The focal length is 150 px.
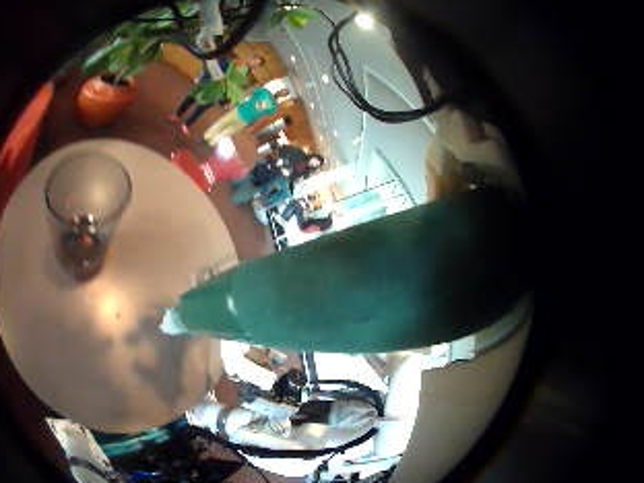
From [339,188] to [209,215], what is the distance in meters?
4.276

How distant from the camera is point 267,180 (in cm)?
250.5

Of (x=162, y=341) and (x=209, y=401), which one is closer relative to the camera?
(x=162, y=341)

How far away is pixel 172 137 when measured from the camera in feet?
4.057

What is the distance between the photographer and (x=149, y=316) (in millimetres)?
174

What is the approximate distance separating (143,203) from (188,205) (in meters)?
0.196

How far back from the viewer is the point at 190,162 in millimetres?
978

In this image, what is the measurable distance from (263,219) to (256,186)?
1046 mm

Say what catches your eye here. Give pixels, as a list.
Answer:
- round table [114,345]
- glass vase [87,205]

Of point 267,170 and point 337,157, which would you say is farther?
point 337,157

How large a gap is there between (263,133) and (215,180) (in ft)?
18.526

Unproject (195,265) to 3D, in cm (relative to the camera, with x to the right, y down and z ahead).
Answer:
(-40.7, 6.7, 38.5)

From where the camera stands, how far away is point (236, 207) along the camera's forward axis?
7.753ft

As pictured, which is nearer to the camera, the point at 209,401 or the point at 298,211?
the point at 209,401

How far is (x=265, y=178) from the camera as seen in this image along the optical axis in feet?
8.201

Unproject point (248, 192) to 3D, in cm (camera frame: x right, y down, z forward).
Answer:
(-115.3, -85.8, 236.7)

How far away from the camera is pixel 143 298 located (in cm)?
17.6

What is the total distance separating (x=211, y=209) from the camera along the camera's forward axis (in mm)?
578
